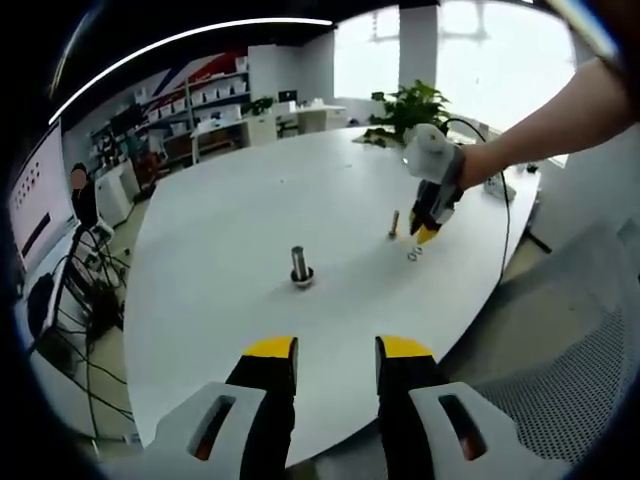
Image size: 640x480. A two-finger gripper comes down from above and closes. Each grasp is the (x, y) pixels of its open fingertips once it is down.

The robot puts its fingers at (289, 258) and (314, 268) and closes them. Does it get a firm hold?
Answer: Yes

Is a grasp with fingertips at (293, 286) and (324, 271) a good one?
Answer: No

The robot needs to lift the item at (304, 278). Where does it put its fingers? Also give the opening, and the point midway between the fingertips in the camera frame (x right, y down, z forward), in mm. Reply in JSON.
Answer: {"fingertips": [[287, 269], [313, 265]], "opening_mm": 38, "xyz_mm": [-47, 34, 301]}

